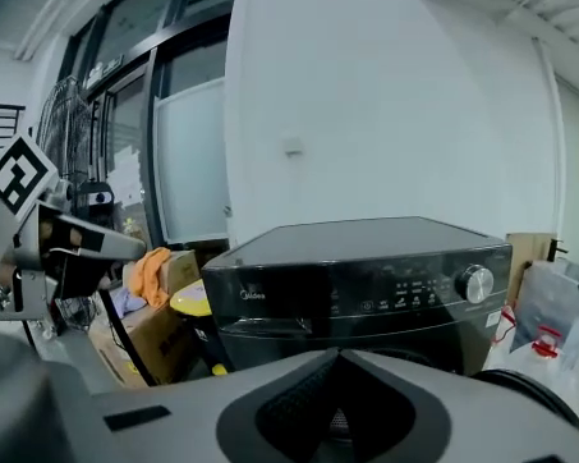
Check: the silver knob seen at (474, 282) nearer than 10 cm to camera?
Nope.
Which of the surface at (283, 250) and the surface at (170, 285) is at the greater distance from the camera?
Of the surface at (283, 250) and the surface at (170, 285), the camera is farther from the surface at (170, 285).
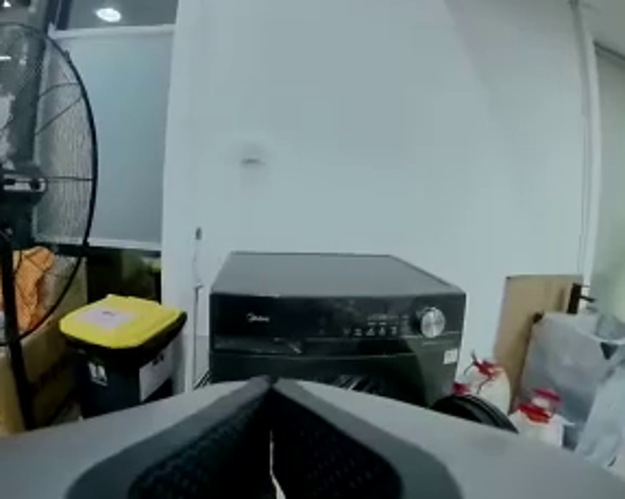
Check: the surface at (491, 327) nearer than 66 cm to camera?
Nope.
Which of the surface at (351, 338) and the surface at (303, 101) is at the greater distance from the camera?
Of the surface at (351, 338) and the surface at (303, 101), the camera is farther from the surface at (303, 101).
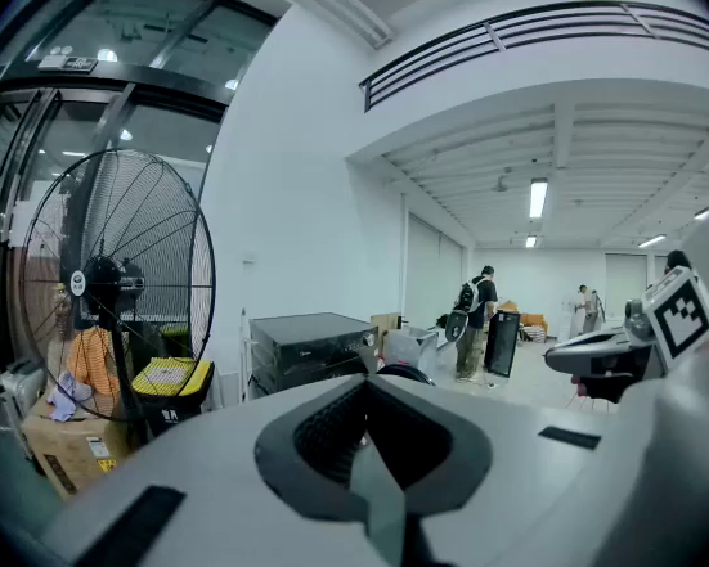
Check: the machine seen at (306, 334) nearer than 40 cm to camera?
Nope.
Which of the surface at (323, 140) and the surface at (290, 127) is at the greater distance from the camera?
Of the surface at (323, 140) and the surface at (290, 127), the camera is farther from the surface at (323, 140).
